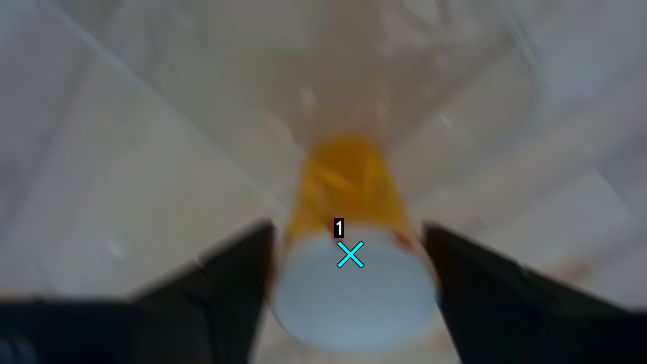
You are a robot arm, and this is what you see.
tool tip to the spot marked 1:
33 mm.
